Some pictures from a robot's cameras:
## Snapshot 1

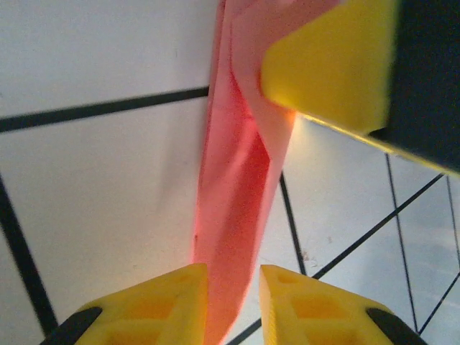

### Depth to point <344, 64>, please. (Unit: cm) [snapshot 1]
around 7 centimeters

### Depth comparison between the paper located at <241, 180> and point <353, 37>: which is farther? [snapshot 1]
the paper located at <241, 180>

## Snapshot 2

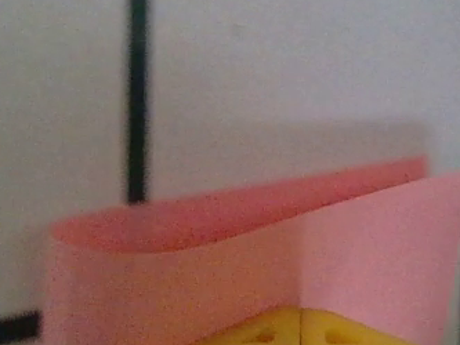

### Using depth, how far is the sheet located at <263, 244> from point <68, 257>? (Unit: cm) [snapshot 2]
around 3 centimeters

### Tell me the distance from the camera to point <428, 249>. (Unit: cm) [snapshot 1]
around 23 centimeters

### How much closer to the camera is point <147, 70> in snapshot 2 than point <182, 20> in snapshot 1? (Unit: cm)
2 centimeters

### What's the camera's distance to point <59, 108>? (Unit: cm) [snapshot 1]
around 8 centimeters

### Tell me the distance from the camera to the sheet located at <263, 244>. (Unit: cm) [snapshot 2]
around 10 centimeters

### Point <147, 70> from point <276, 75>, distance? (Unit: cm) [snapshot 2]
around 3 centimeters

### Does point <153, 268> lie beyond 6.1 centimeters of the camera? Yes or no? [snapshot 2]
yes

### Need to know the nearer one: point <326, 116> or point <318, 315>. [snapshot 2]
point <318, 315>

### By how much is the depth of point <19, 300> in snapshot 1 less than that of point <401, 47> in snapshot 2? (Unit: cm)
5 centimeters

